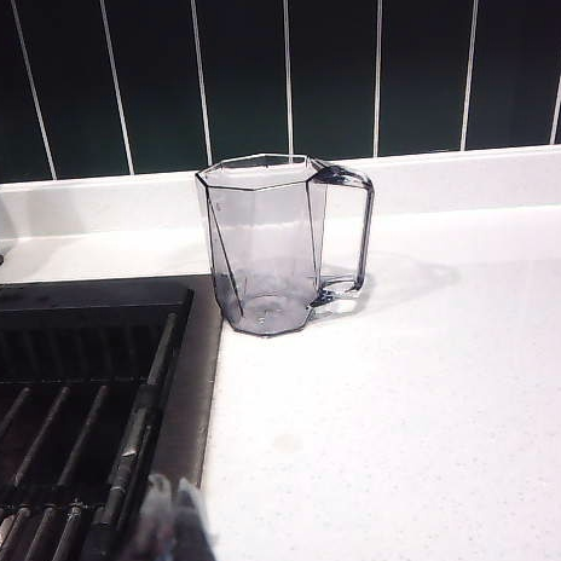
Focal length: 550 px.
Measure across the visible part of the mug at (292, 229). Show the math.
True span ≈ 10.9 cm
Edge pixels: (280, 155), (307, 320)
Apparent span = √((307 - 280)² + (320 - 155)²) = 167 px
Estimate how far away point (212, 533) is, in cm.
22.5
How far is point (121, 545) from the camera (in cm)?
22.4
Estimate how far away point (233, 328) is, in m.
0.362
